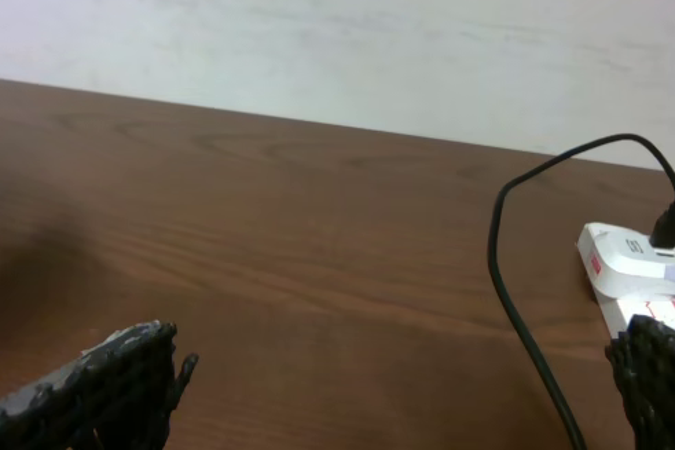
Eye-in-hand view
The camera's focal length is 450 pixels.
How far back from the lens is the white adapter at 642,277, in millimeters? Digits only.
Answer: 316
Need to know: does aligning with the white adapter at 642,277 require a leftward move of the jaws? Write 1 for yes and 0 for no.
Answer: 0
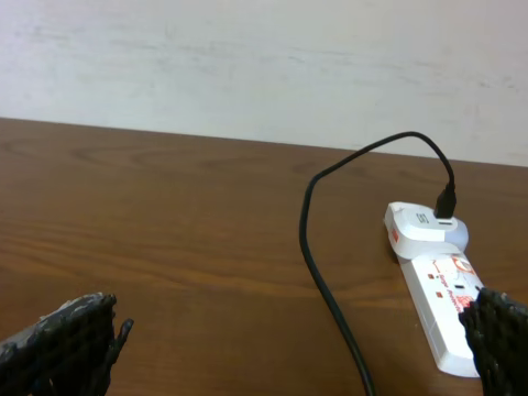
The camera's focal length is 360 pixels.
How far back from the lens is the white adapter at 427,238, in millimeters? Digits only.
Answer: 329
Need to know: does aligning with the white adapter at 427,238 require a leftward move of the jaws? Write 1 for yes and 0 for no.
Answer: 0
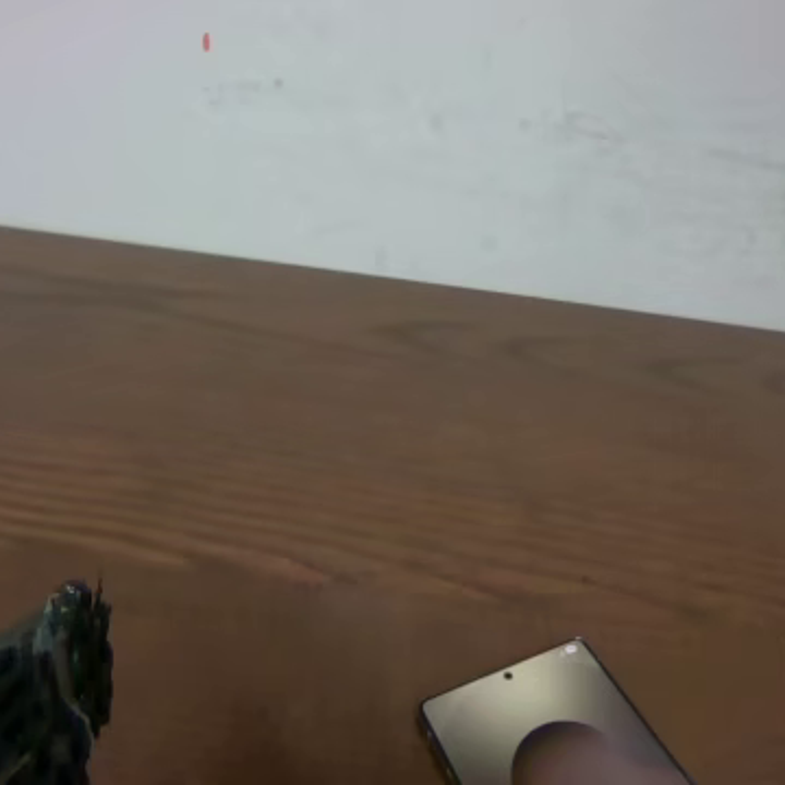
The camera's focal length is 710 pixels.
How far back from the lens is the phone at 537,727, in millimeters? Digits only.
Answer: 259
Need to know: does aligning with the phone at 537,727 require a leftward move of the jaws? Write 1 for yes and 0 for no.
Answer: 0
